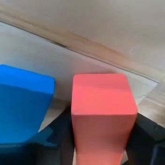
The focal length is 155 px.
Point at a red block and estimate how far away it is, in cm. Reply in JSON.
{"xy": [103, 113], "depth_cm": 7.1}
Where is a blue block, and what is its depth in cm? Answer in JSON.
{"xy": [18, 104], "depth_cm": 8.1}
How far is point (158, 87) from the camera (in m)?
0.106
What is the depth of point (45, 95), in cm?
8.0
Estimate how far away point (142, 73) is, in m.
0.095
